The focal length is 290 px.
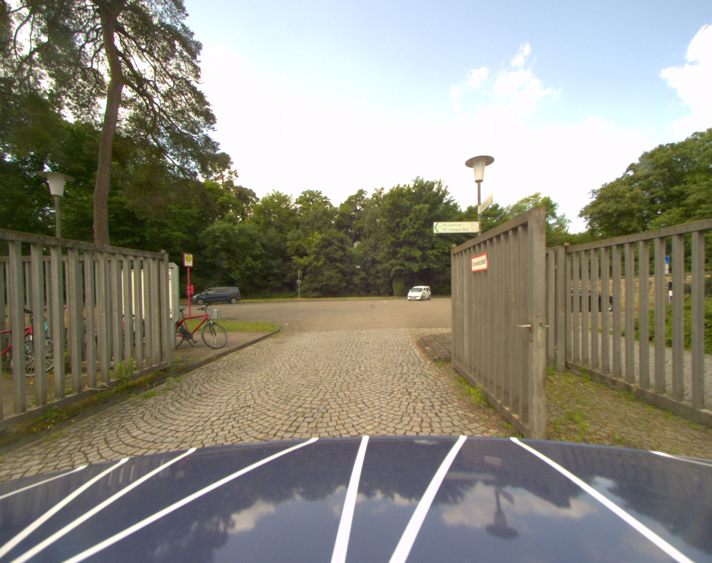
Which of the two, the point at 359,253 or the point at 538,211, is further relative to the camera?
the point at 538,211

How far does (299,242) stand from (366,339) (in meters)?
37.7

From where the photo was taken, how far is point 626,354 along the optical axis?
3.71 meters

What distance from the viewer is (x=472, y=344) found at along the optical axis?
3977mm

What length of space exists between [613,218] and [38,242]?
66129 mm

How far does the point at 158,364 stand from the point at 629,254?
762 cm

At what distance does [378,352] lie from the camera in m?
7.48

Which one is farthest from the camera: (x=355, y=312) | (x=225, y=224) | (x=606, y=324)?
(x=225, y=224)

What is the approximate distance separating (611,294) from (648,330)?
760 mm

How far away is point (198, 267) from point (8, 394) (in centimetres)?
4122

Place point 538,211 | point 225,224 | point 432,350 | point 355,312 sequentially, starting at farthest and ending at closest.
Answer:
1. point 538,211
2. point 225,224
3. point 355,312
4. point 432,350

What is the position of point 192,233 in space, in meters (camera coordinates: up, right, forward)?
(6.37, -22.24, 40.24)

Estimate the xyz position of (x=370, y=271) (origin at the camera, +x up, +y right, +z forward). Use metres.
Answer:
(1.74, 2.46, 49.07)

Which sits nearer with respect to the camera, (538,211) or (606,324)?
(606,324)

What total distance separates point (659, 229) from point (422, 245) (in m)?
25.0

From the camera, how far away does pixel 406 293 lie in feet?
177

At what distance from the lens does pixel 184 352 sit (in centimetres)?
789

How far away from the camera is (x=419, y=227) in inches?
1617

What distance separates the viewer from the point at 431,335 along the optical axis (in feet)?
32.6

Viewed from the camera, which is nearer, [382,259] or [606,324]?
[606,324]

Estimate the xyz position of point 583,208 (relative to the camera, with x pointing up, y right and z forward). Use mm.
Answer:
(10613, 33123, 41231)

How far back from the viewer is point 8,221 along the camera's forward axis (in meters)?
27.2

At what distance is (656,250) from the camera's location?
10.9 ft
